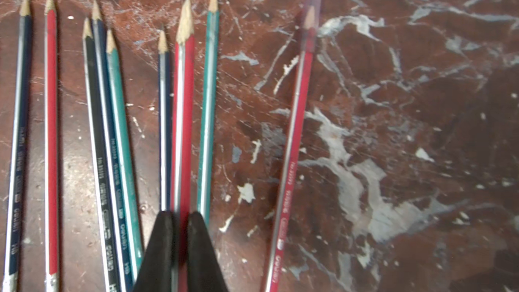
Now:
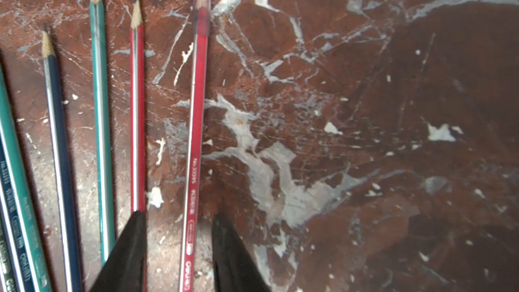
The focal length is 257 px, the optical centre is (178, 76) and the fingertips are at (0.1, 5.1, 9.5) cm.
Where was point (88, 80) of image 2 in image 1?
[195, 79]
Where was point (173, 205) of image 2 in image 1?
[263, 203]
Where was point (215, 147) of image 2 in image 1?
[308, 155]
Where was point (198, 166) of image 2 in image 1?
[294, 171]
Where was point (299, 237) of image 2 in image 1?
[383, 252]
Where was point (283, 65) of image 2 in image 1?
[379, 89]
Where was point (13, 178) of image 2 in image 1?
[122, 155]
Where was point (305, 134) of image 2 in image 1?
[397, 156]
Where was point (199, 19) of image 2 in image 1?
[307, 38]
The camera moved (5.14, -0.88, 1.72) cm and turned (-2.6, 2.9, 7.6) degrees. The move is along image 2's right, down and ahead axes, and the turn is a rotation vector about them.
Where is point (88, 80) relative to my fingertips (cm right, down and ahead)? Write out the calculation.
In image 1: (195, 79)
Lens distortion: small
With the camera's turn undone = (195, 79) rotated by (2.6, -2.9, -7.6) degrees = (181, 66)
Parallax in x = 181 - 88 = 93 px
Pixels from centre = 181 - 178 = 3 px
Depth = (focal length × move right - pixels from centre × move ahead) / parallax = (257 × 5.14 - 3 × 1.72) / 93 = (1320.98 - 5.16) / 93 = 1315.82 / 93 = 14.1 cm
Right of the camera = (x - centre x) × depth / focal length = (88 - 178) × 14.1 / 257 = -4.9 cm
Down from the camera = (y - centre y) × depth / focal length = (80 - 76) × 14.1 / 257 = 0.2 cm
Offset = (right, down, depth) - fingertips = (-4.9, 0.2, 14.1) - (0.1, 5.1, 9.5) = (-5.0, -4.9, 4.6) cm
Between the fingers? no
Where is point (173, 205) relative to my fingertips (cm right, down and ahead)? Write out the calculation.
In image 1: (263, 203)
Lens distortion: small
With the camera's turn undone = (263, 203) rotated by (2.6, -2.9, -7.6) degrees = (262, 176)
Parallax in x = 262 - 173 = 89 px
Pixels from centre = 262 - 178 = 84 px
Depth = (focal length × move right - pixels from centre × move ahead) / parallax = (257 × 5.14 - 84 × 1.72) / 89 = (1320.98 - 144.48) / 89 = 1176.5 / 89 = 13.2 cm
Right of the camera ≈ -0.2 cm
Down from the camera ≈ 6.3 cm
Offset = (right, down, depth) - fingertips = (-0.2, 6.3, 13.2) - (0.1, 5.1, 9.5) = (-0.3, 1.2, 3.7) cm
Between the fingers? no
